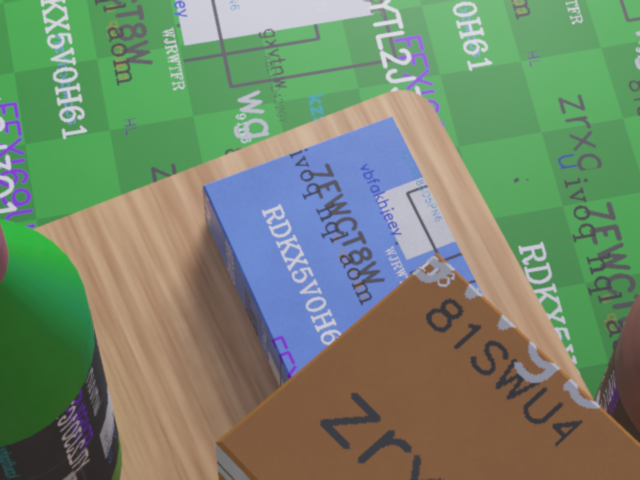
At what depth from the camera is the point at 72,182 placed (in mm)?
691

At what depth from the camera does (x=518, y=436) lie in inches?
12.96

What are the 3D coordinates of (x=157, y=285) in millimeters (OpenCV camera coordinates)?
(-57, 16, 673)

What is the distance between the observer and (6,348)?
0.51m

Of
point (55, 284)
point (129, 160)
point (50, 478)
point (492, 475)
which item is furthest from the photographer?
point (129, 160)

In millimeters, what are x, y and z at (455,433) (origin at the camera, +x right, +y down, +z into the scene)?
(23, 33, 329)

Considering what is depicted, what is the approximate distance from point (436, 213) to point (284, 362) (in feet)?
0.25

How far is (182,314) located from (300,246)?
0.05m

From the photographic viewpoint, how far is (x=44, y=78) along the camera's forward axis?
0.71 m

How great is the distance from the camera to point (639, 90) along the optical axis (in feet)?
2.33

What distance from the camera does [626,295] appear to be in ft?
2.21

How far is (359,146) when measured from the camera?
2.190ft

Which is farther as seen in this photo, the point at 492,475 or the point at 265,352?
the point at 265,352

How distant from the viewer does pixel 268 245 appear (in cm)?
65.0

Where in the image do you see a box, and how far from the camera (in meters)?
(325, 238), 0.651 meters

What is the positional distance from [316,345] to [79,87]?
148mm

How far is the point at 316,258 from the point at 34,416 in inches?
5.85

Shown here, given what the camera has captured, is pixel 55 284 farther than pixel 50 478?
No
